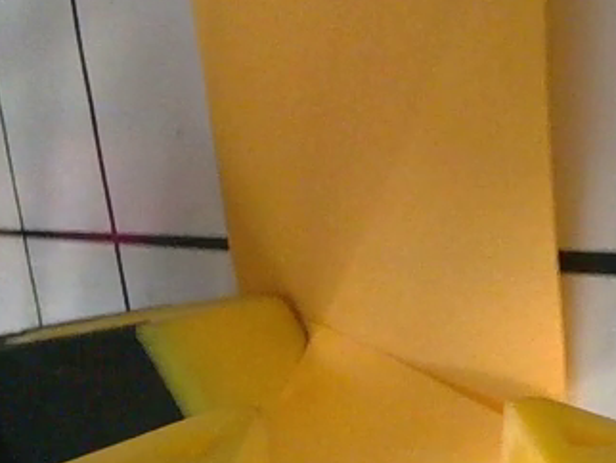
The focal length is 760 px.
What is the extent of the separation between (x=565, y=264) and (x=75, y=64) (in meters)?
0.196

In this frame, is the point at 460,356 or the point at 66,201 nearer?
the point at 460,356

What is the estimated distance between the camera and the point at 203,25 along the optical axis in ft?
0.609

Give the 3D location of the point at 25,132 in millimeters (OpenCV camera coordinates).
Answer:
(-115, -41, 316)

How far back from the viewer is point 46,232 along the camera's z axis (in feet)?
1.046

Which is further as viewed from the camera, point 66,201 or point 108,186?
point 66,201

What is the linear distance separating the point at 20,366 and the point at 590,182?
0.111 metres

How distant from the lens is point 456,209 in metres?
0.137

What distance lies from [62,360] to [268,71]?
7.4 cm

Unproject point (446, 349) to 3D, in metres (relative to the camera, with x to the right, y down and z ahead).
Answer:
(0.027, 0.023, 0.147)

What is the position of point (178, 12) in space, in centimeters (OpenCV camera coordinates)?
(-3.4, -5.8, 19.9)

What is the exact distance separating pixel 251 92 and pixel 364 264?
0.163ft

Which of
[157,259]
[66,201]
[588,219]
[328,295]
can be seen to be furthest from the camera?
[66,201]

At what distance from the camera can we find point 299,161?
6.62 inches

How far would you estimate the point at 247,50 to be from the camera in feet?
0.568

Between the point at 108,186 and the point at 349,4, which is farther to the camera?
the point at 108,186

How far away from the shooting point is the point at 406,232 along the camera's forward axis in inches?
5.85

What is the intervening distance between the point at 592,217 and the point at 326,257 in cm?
6.8

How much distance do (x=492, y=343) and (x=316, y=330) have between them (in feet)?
0.167

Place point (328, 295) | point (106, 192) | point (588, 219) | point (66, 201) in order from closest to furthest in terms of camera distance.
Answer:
point (588, 219), point (328, 295), point (106, 192), point (66, 201)

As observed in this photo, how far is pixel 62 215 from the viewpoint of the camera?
0.986 feet

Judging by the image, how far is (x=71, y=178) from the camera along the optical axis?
284mm

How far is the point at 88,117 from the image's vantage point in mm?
261
